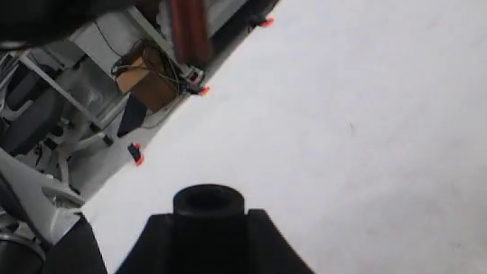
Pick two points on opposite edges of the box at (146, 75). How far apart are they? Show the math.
True size ≈ 31.3 cm
Endpoints: (130, 64), (176, 96)
Apparent size = √((176 - 130)² + (96 - 64)²) = 56 px
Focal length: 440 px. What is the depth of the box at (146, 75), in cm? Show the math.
Depth = focal length · true size / apparent size = 440 · 31.3 / 56 = 245.9 cm
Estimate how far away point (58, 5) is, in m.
0.146
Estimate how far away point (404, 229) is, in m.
0.357
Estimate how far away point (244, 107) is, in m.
0.639
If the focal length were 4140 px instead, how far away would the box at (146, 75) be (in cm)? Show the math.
Depth = focal length · true size / apparent size = 4140 · 31.3 / 56 = 2314.0 cm
